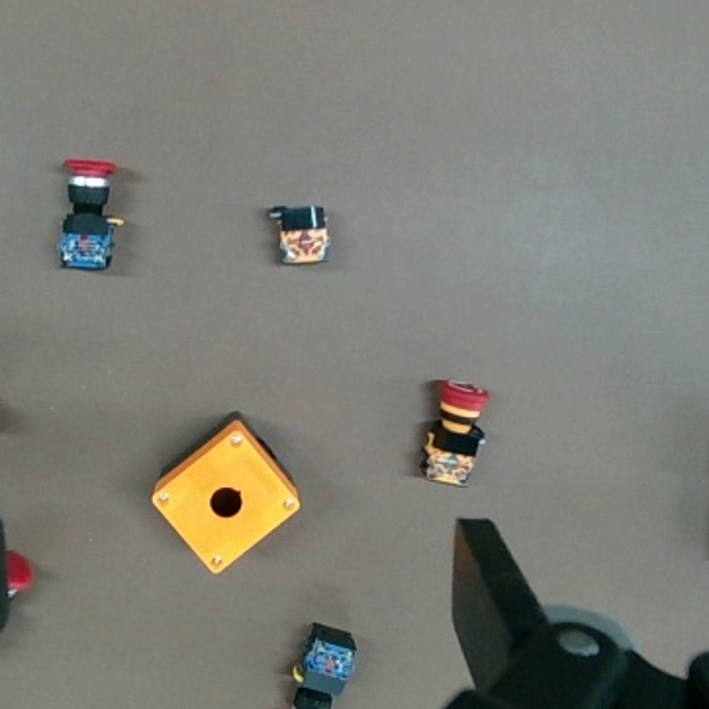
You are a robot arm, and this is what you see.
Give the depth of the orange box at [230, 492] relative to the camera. 54 cm
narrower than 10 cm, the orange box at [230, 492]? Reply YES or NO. YES
